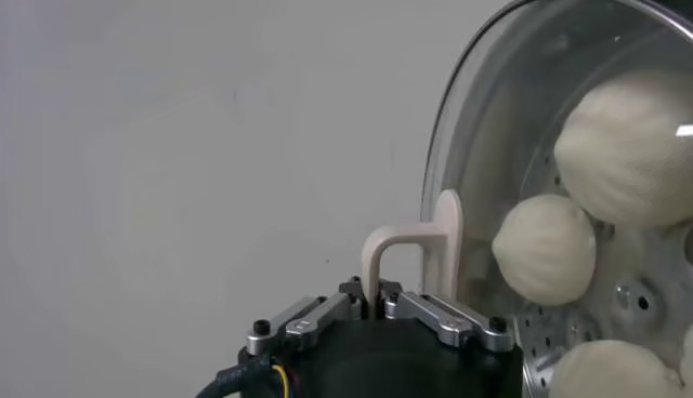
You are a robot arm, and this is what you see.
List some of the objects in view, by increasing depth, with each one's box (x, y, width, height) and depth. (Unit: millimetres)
- white steamed bun: [554, 70, 139, 157]; 161 mm
- white steamed bun: [549, 341, 133, 57]; 179 mm
- white steamed bun: [492, 195, 104, 110]; 230 mm

